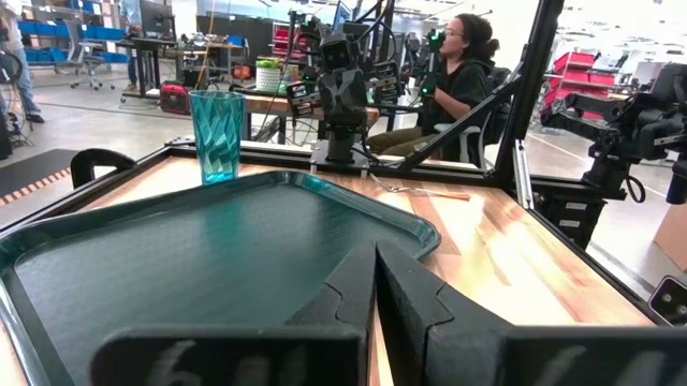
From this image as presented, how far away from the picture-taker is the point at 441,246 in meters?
0.494

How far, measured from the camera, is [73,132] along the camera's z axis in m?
3.456

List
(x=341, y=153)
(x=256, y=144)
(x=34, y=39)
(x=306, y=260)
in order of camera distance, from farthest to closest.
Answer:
(x=34, y=39) → (x=256, y=144) → (x=341, y=153) → (x=306, y=260)

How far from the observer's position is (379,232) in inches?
20.17

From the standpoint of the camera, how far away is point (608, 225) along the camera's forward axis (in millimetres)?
2923

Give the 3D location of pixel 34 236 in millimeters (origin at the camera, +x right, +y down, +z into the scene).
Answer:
(-352, 46, 389)

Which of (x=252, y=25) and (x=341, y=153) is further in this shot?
(x=252, y=25)

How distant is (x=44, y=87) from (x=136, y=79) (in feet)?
4.243

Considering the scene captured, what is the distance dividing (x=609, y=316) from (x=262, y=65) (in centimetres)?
170.4

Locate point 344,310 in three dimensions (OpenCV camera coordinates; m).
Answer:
(0.000, 0.021, 0.062)

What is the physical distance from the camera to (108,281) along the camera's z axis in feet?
1.147

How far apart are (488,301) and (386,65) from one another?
386 millimetres

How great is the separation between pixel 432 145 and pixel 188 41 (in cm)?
500.8

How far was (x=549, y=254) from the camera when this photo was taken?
0.500 metres

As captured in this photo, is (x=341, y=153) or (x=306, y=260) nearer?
(x=306, y=260)

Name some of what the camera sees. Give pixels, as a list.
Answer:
- seated person (456,75)

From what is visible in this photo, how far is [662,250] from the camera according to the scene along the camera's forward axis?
259.7 centimetres

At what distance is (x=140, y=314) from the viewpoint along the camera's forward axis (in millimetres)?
312
